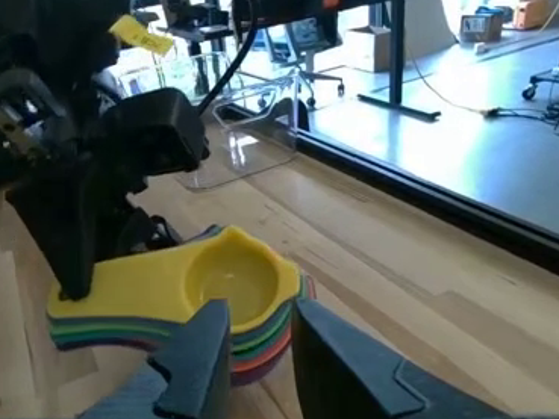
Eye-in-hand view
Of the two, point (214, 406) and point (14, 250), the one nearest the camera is point (214, 406).
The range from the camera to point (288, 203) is 52.6 centimeters.
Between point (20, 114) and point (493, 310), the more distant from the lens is point (493, 310).
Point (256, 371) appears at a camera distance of 27.8 centimeters.
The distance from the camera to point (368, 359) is 7.7 centimeters.
